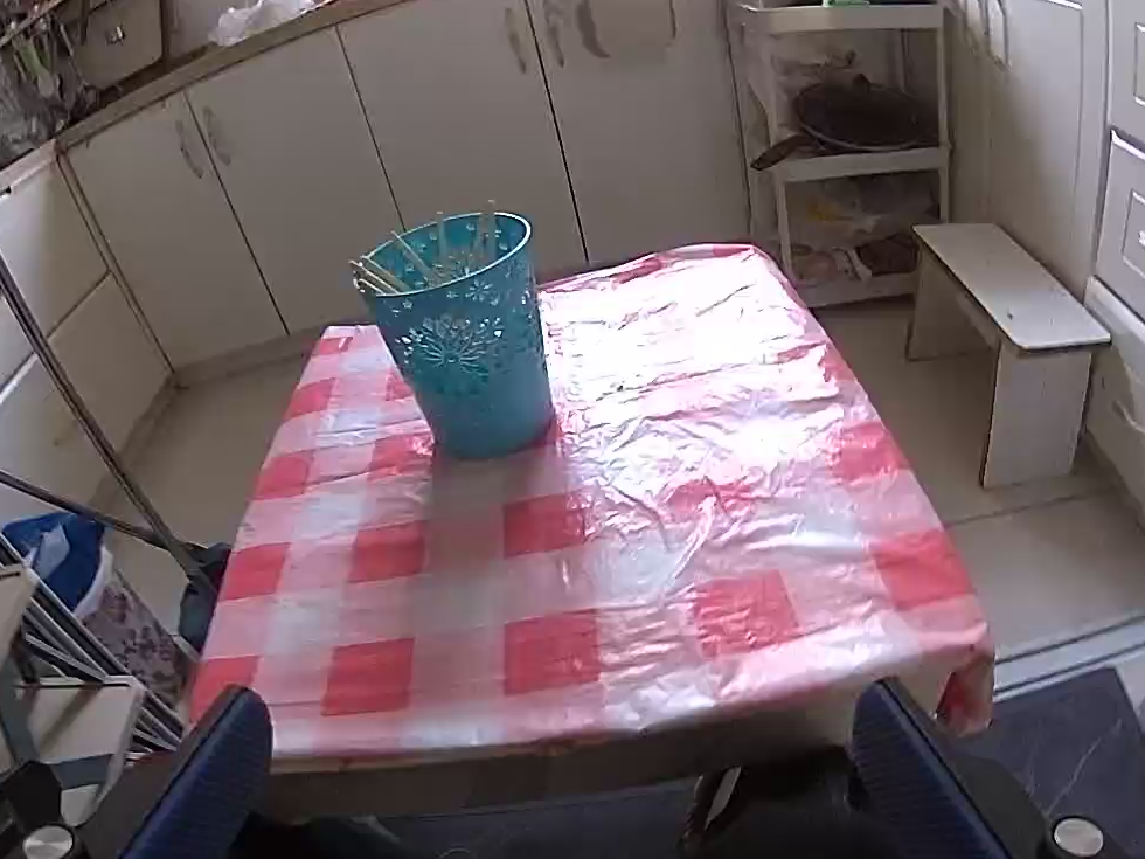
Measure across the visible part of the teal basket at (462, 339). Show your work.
Physical span ≈ 11.1 cm
Opposite edges: (388, 346), (541, 327)
Span in pixels = √((541 - 388)² + (346 - 327)²) = 154 px
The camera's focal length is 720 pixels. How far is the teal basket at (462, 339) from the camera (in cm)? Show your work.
Distance from the camera = focal length × physical span / span in pixels = 720 × 11.1 / 154 = 51.9 cm
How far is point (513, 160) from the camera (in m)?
1.381
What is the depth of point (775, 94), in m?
1.076
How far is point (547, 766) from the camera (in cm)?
38.0
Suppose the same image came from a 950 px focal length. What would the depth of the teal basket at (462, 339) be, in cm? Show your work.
Distance from the camera = focal length × physical span / span in pixels = 950 × 11.1 / 154 = 68.5 cm
